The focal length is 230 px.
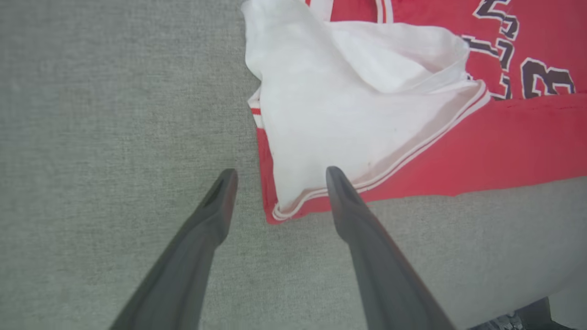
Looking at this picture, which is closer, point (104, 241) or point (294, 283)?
point (104, 241)

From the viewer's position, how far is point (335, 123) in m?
0.15

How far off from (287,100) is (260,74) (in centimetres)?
2.3

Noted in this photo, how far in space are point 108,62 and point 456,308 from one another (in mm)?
319

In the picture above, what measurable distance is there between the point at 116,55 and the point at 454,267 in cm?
28.7

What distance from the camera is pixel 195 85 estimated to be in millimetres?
138

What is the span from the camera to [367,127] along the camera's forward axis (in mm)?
152

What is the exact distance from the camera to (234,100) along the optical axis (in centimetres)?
14.2

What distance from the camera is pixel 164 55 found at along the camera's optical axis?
0.447ft

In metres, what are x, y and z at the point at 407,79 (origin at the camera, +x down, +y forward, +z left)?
(-0.050, 0.146, -0.075)

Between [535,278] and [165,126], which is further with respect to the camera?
[535,278]

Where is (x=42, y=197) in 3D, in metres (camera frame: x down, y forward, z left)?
(0.024, 0.121, 0.141)

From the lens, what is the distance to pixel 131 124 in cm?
13.0

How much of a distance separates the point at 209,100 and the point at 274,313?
0.481 feet

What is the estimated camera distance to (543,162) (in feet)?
0.61

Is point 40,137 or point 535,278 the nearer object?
point 40,137

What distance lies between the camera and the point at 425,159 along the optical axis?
16.4 centimetres

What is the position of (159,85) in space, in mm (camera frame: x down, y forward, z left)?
(-42, 135, 80)

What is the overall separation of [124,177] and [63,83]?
6.5 centimetres

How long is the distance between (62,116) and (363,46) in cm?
18.2

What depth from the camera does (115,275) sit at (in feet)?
0.42
